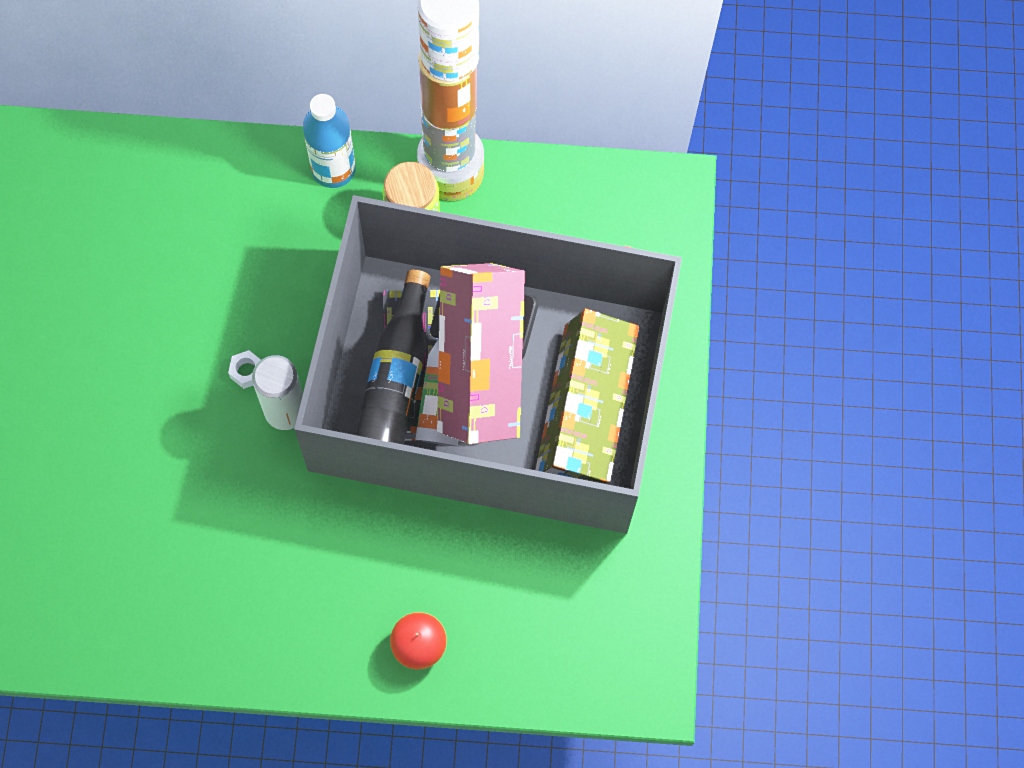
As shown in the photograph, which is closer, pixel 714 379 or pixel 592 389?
pixel 592 389

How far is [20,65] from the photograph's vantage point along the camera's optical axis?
290.5 centimetres

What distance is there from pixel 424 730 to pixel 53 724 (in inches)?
22.25

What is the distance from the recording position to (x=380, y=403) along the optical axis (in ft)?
7.145

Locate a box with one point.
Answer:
(480,352)

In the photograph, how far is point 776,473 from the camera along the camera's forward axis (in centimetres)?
293.0

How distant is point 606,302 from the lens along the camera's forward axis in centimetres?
232.4

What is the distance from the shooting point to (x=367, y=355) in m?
2.296

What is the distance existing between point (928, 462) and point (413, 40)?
3.475 ft

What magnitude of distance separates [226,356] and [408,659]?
0.461 m

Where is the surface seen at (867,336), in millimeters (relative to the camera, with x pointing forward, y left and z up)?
(3010, -586, 78)

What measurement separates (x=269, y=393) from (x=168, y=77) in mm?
953

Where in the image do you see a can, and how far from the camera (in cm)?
(278,391), 214.0 cm

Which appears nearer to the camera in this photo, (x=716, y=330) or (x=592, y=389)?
(x=592, y=389)

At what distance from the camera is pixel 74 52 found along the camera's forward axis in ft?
9.356

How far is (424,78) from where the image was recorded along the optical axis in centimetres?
209.3

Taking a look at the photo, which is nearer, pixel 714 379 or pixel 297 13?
pixel 297 13

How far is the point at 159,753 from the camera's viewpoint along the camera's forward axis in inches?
109.07

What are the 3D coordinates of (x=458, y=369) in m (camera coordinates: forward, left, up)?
(2.078, 0.061, 0.016)
